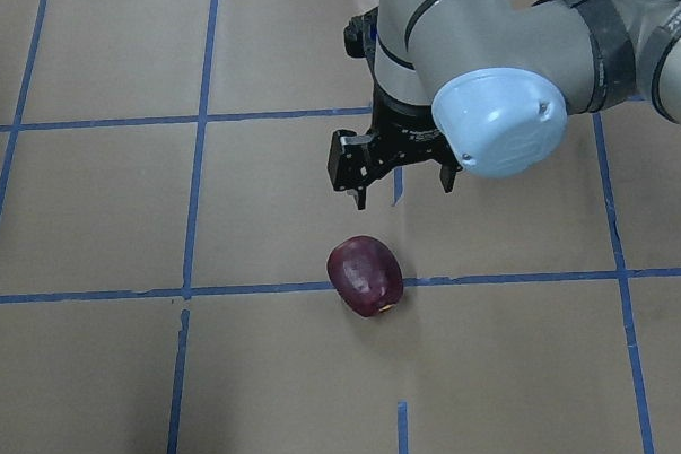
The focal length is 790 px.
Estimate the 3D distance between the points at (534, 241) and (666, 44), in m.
0.435
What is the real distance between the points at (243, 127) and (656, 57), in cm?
61.4
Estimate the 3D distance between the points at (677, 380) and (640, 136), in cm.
30.4
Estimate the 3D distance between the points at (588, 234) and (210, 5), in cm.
59.6
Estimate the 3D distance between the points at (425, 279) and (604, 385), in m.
0.224
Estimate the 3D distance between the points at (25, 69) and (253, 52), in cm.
30.4
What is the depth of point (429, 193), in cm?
93.0
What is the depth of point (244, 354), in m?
0.861
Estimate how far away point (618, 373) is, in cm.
82.8
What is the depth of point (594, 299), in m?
0.865
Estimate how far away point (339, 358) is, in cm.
85.3
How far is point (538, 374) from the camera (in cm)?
83.2
